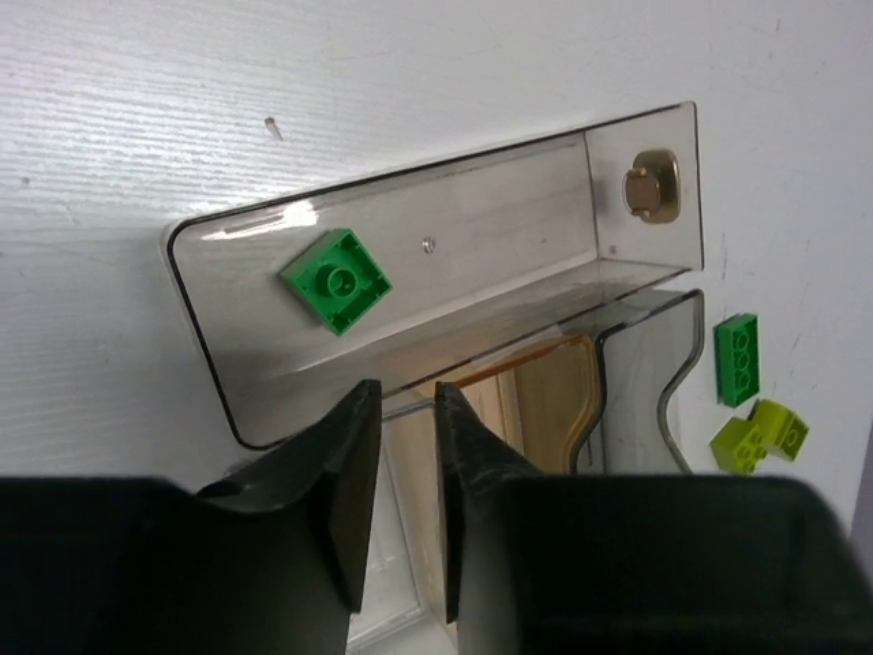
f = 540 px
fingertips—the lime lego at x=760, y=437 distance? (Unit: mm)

I'd put it at 360 mm.

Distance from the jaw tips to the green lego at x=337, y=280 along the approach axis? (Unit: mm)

About 75 mm, forward only.

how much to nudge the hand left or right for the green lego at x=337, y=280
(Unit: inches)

That's 1.3 in left.

